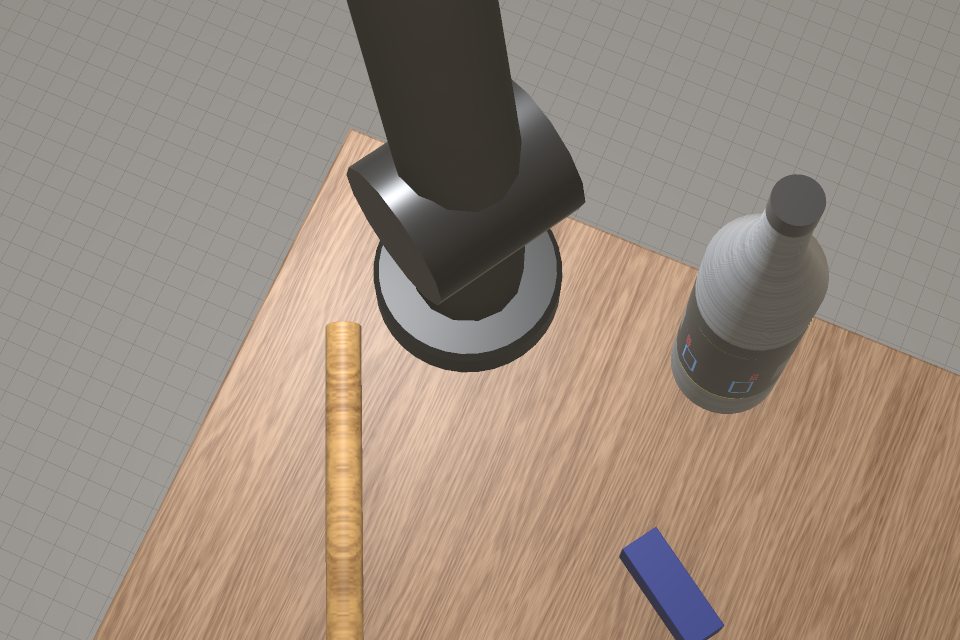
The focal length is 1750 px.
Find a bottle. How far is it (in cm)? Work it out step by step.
Location: (752, 300)
Edges: (702, 262), (809, 323)
Apparent size = √((809 - 702)² + (323 - 262)²) = 123 px
True size ≈ 7.3 cm
Depth = focal length × true size / apparent size = 1750 × 7.3 / 123 = 103.9 cm
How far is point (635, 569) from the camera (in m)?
1.15
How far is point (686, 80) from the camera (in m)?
2.04
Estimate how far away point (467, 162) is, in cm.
97.7
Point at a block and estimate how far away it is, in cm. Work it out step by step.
Location: (670, 588)
Edges: (651, 603), (690, 576)
Apparent size = √((690 - 651)² + (603 - 576)²) = 47 px
True size ≈ 3.1 cm
Depth = focal length × true size / apparent size = 1750 × 3.1 / 47 = 115.4 cm
